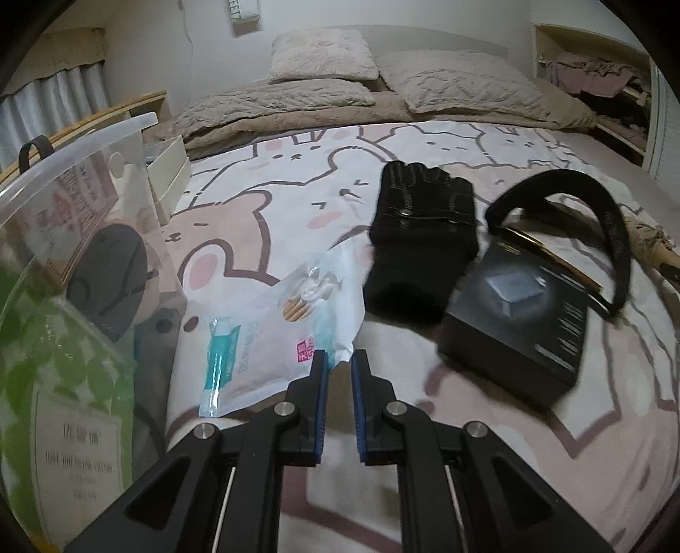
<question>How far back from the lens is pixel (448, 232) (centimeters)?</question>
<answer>21.8 cm</answer>
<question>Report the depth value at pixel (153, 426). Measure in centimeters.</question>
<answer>14.5 cm</answer>
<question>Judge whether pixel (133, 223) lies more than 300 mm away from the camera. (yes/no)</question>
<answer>No</answer>
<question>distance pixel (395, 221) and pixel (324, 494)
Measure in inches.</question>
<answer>9.2 in</answer>
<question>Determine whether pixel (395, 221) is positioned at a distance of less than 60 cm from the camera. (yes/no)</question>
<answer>Yes</answer>
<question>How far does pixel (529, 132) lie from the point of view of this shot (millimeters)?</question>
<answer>551 mm</answer>
